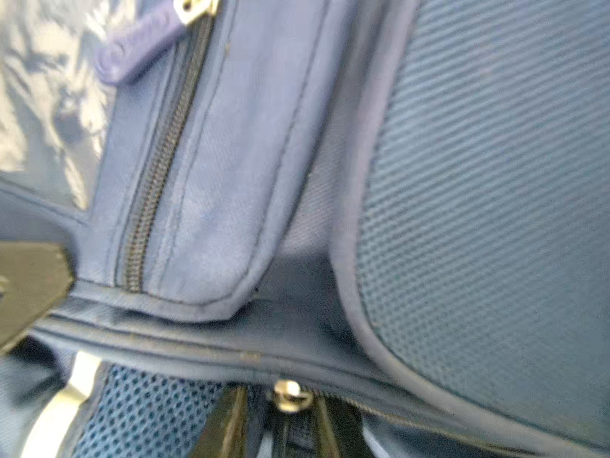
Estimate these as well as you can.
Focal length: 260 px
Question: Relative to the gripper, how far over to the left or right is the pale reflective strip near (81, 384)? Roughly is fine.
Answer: Left 0.07m.

